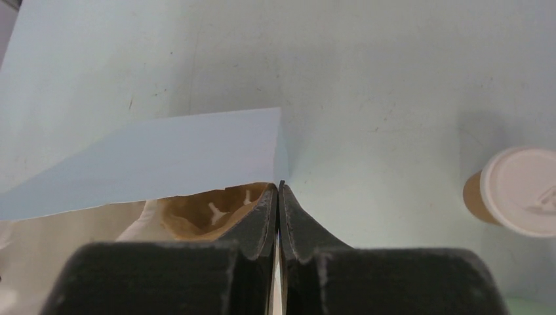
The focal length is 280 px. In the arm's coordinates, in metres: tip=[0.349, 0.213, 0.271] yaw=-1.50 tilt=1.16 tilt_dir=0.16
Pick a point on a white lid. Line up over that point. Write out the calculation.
White lid: pixel (518, 175)
Going straight down, the gripper lands at: (315, 215)
Offset right in the image ≈ 0.208 m
Offset up in the image ≈ 0.031 m
Image right, in the arm's axes = (cos(yaw), sin(yaw)) = (cos(-1.50), sin(-1.50)) = (0.071, -0.997)
Image up, in the arm's axes = (-sin(yaw), cos(yaw)) = (0.997, 0.071)
Move = offset right · image right + offset up · image up = 0.208 · (0.071, -0.997) + 0.031 · (0.997, 0.071) = (0.046, -0.205) m
Target = tip + move = (0.349, 0.213) + (0.046, -0.205) = (0.395, 0.008) m
Distance to move = √(0.046² + (-0.205)²) = 0.210 m
Lined up to begin with (within 0.02 m)? 0.210 ≥ 0.02, so no
